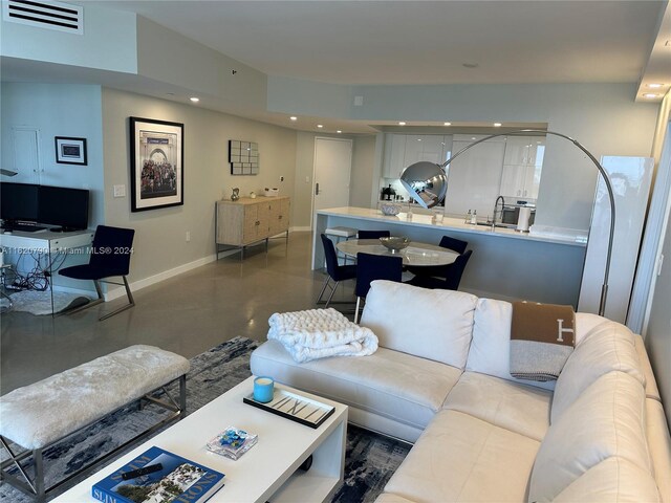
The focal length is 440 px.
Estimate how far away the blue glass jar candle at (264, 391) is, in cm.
210.9
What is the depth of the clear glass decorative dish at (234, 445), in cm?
179.6
